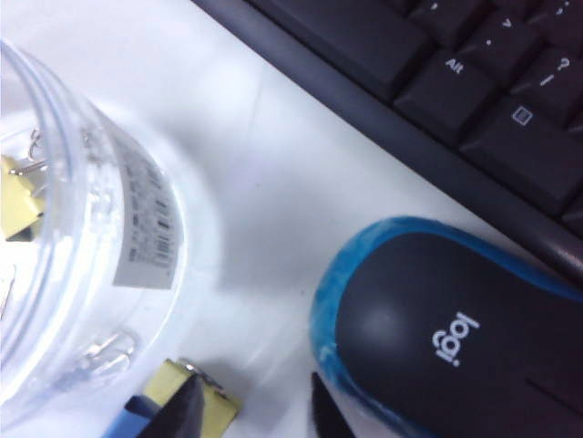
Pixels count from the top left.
the keyboard at (465, 87) approach depth from the fingertips: 0.062 m.
required lateral move for the keyboard at (465, 87): Right.
fingertips to the mouse at (452, 338): 0.045 m.
